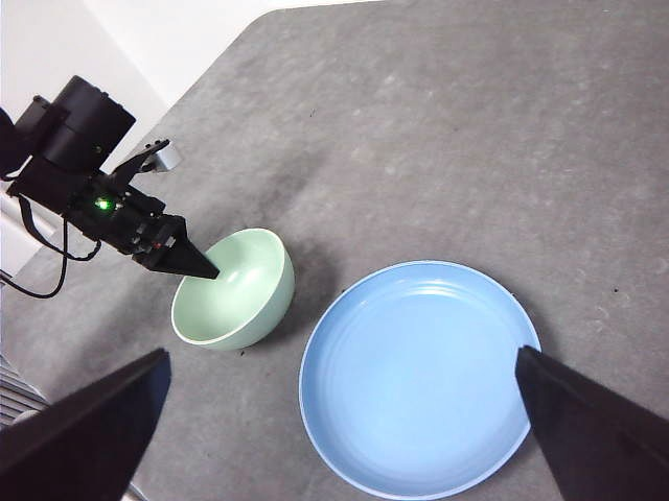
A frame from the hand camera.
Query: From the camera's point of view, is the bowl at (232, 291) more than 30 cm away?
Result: yes
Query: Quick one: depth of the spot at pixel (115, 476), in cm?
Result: 9.9 cm
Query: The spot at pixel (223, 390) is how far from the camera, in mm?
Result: 464 mm
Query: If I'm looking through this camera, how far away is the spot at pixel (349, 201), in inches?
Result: 21.8 in
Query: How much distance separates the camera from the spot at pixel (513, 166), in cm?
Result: 49.1 cm
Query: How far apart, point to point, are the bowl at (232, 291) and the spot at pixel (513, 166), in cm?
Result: 32.9 cm
